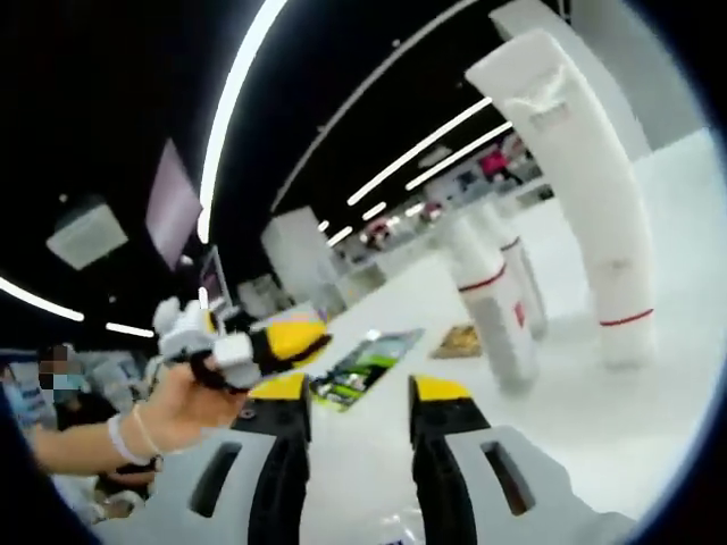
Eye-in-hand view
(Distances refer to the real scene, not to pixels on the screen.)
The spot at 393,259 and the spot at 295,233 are 2.41 meters apart.
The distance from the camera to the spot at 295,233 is 4.53 meters.
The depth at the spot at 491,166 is 3.73 meters.
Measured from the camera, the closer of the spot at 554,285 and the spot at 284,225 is the spot at 554,285.
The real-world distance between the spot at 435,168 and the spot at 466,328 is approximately 5.00 meters.
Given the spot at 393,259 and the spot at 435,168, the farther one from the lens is the spot at 435,168.
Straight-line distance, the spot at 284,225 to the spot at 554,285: 4.68 meters.
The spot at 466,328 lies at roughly 0.25 meters from the camera.
